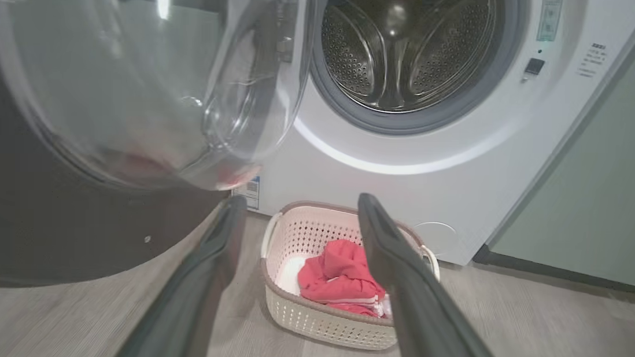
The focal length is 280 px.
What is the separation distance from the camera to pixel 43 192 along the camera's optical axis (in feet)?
0.610

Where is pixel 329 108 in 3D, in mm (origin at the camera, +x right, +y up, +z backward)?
(25, 139, -565)

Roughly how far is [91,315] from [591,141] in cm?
97.5

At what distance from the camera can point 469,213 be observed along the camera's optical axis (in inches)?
24.15

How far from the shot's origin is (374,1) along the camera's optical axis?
461mm

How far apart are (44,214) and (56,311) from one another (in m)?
0.483

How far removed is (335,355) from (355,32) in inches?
23.13

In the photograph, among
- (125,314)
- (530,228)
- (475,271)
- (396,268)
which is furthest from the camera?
(475,271)

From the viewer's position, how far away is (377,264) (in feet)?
0.272

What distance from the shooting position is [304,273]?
61.9cm

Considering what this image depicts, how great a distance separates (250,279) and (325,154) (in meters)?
0.323

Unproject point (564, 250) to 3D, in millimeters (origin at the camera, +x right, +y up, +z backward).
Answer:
(572, -167, -639)

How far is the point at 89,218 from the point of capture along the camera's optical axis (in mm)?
227

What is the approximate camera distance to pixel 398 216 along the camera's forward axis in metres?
0.652

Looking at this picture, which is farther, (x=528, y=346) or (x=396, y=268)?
(x=528, y=346)

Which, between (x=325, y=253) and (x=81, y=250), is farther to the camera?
(x=325, y=253)

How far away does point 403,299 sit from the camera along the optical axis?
0.065 m

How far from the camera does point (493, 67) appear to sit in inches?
18.35

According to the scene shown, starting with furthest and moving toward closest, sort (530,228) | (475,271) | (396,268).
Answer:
1. (475,271)
2. (530,228)
3. (396,268)

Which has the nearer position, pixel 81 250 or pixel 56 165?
pixel 56 165

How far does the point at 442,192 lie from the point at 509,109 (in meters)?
0.196

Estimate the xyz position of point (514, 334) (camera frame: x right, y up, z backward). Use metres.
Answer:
(0.439, -0.348, -0.607)

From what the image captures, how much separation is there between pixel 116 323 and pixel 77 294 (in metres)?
0.115
